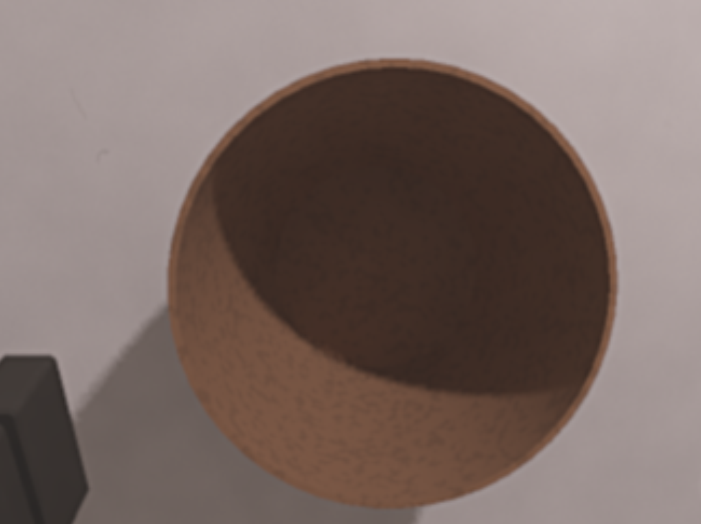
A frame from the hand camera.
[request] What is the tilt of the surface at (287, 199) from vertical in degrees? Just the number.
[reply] 23
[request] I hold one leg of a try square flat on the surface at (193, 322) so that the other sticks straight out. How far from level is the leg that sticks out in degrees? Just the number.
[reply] 5
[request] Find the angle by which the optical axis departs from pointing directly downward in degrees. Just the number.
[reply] 4
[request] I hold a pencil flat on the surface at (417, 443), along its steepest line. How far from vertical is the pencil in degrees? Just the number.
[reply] 11
